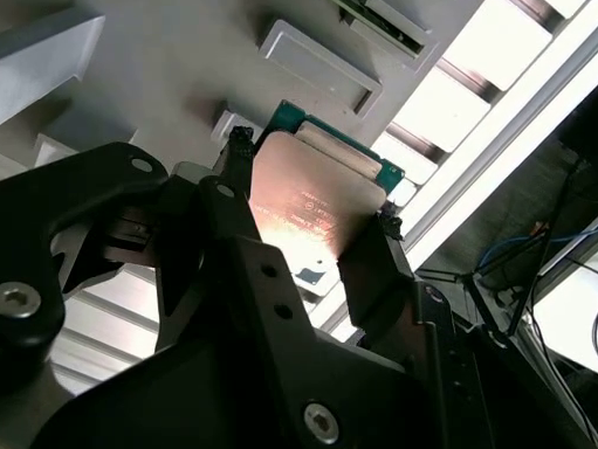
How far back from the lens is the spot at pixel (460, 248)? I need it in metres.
Around 1.349 metres.
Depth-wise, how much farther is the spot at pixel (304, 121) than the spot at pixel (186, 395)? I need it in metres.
About 0.070 metres.
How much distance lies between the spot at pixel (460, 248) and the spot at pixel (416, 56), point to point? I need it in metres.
Straight line: 1.231 metres.
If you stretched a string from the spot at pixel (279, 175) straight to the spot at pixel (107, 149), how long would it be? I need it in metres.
About 0.052 metres, straight-line.
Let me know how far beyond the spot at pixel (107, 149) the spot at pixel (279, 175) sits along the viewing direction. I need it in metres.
0.037 metres behind.
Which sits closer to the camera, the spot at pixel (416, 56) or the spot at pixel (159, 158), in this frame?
I'd say the spot at pixel (416, 56).
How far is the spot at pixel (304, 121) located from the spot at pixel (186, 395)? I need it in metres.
Roughly 0.090 metres.
